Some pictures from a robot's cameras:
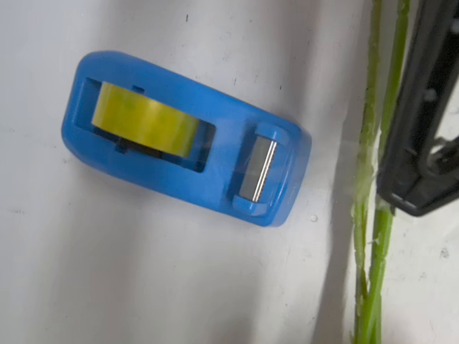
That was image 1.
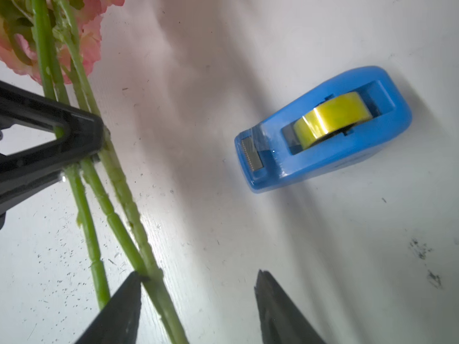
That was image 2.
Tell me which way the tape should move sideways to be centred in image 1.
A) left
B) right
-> B
